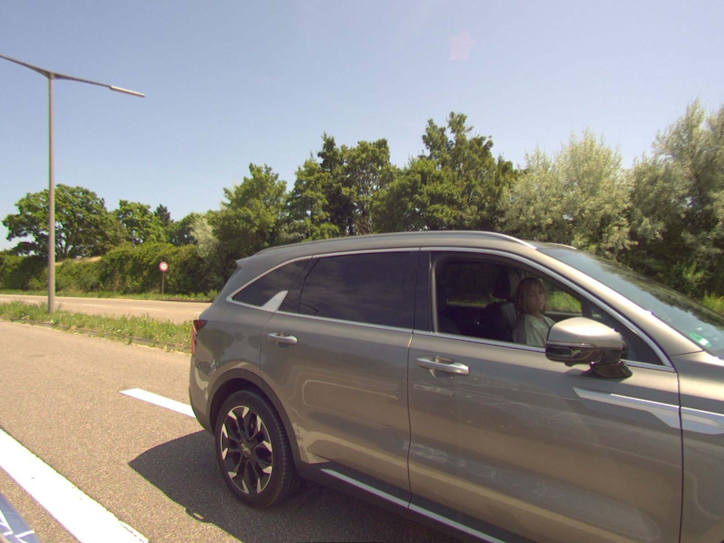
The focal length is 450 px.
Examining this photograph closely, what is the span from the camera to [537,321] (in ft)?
9.31

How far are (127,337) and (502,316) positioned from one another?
10.3m

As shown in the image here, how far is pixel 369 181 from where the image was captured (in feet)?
102

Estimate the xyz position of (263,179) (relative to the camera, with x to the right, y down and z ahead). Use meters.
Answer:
(-6.30, -5.73, 28.64)

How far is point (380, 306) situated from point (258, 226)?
25.4 m

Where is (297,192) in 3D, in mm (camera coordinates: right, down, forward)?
(-4216, -5009, 29269)

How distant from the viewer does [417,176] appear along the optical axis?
2251 cm

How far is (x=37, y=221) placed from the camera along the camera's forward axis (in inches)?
2030

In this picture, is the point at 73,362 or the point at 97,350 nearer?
the point at 73,362

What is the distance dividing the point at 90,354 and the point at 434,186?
17.3 m

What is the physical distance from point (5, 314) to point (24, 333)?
691 centimetres

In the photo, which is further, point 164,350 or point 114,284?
point 114,284

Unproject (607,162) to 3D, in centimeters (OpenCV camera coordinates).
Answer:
(1092, -472, 2049)

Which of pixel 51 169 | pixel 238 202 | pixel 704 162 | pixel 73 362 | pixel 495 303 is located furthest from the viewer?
pixel 238 202

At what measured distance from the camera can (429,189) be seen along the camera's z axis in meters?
22.3

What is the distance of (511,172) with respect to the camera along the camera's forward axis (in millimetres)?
24359

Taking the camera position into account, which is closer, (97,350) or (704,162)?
(97,350)

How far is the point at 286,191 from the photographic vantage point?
3103 cm

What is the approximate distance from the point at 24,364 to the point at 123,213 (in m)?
78.6

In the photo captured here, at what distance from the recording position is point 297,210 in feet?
93.7

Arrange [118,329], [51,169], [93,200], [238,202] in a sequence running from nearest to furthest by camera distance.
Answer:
[118,329] < [51,169] < [238,202] < [93,200]

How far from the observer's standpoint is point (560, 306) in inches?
115

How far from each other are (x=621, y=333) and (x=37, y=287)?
64.4 metres
